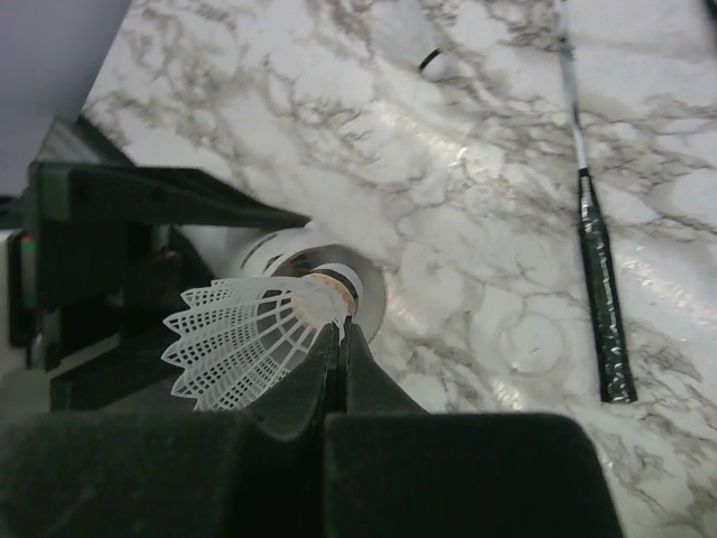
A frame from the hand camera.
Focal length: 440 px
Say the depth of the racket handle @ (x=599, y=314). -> 15.1 inches
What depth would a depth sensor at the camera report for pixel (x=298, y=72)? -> 20.2 inches
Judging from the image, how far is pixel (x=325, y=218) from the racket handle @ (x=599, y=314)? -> 11.6 inches
